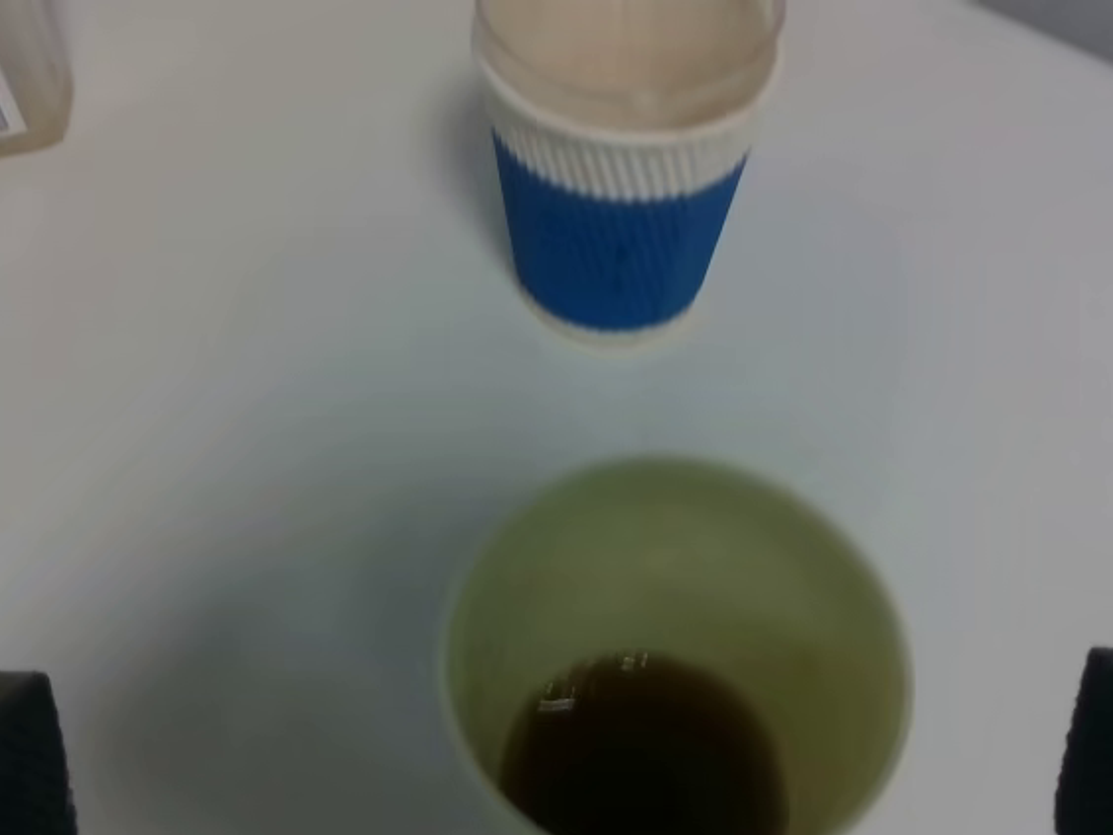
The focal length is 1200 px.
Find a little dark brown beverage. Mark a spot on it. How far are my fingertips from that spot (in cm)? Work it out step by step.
Where the fingertips would meet: pixel (565, 774), depth ~ 12.0 cm
Little dark brown beverage: pixel (640, 760), depth ~ 27.0 cm
Ahead = object depth - fingertip depth = 27.0 - 12.0 = 15.0 cm
Right of the fingertips ~ 2.0 cm
Down from the fingertips ~ 3.4 cm
Total distance = sqrt(ahead**2 + right**2 + down**2) = sqrt(15.0**2 + 2.0**2 + 3.4**2) = 15.5 cm
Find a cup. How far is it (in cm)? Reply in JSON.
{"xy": [697, 563], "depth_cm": 24.4}
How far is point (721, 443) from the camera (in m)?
0.335
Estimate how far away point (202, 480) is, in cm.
32.0
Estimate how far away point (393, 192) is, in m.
0.389
